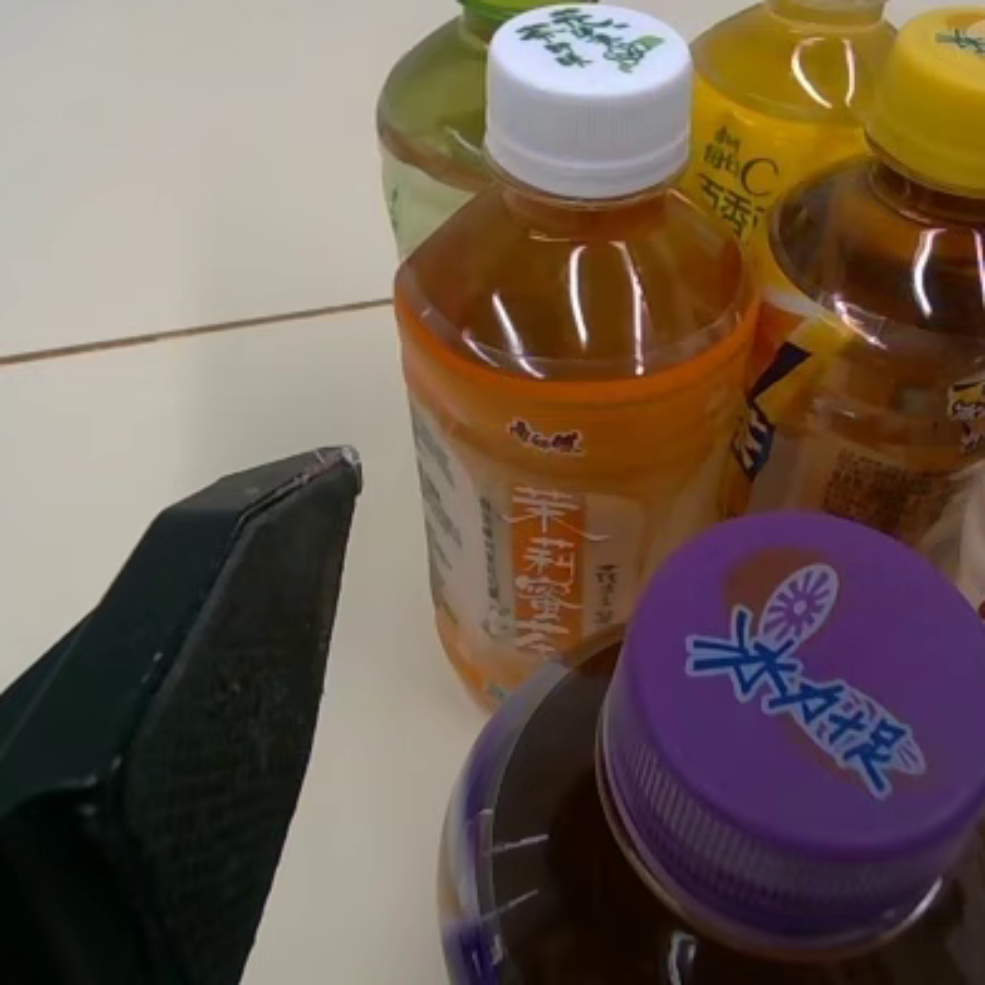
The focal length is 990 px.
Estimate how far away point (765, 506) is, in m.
0.20
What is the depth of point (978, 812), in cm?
7.3
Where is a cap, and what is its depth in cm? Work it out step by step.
Location: (805, 714)
Endpoints: (707, 916), (893, 543)
Size in the image = sqrt((893 - 707)**2 + (916 - 543)**2) = 417 px
Actual size ~ 3.4 cm
Depth = focal length * actual size / size in the image = 990 * 3.4 / 417 = 8.1 cm
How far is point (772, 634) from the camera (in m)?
0.08
